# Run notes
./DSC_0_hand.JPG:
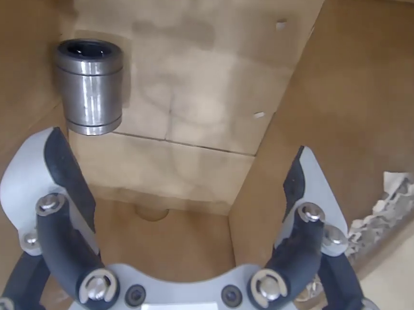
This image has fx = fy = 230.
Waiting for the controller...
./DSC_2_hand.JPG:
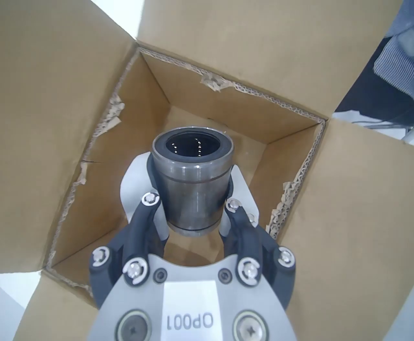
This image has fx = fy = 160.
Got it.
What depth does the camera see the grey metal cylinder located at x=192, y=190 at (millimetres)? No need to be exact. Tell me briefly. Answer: Measured from the camera, the grey metal cylinder located at x=192, y=190 is 91 millimetres away.
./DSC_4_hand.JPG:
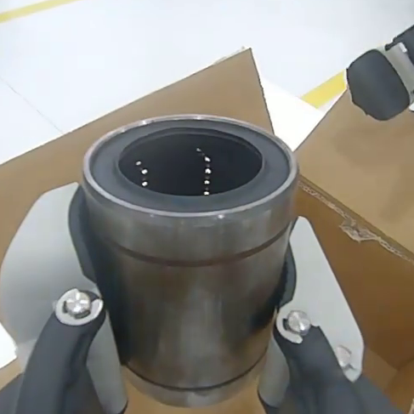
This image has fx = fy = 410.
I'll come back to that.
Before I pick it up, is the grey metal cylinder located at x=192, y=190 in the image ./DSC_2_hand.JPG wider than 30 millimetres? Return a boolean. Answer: true
